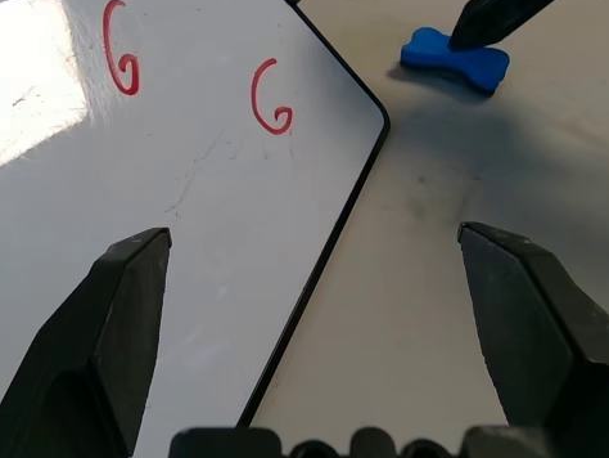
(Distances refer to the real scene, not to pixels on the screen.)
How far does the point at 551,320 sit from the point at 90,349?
7.4 cm

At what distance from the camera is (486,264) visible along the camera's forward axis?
0.109m

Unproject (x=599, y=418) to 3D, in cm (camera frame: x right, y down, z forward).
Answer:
(4.5, 2.9, 7.9)

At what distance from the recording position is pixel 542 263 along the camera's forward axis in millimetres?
96

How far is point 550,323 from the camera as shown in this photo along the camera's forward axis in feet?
0.280

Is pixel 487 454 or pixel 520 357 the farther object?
pixel 520 357

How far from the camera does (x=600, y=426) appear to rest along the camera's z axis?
3.10 inches

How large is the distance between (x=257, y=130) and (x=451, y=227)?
0.115 meters

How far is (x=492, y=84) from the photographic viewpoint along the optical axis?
13.64 inches

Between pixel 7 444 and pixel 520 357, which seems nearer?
pixel 7 444

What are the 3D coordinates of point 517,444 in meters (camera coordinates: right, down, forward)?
(0.027, 0.027, 0.066)

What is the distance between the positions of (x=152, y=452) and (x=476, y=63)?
1.019 ft

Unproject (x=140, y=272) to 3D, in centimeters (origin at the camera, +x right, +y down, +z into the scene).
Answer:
(-3.3, 0.9, 10.0)

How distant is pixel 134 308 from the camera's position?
94mm

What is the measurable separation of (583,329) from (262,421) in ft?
0.459

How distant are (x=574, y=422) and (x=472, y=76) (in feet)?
1.006

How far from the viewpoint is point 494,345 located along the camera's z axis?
0.105 meters

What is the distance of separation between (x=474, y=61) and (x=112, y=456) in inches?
13.39

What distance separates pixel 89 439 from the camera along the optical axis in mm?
80

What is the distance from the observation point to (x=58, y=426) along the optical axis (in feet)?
0.233
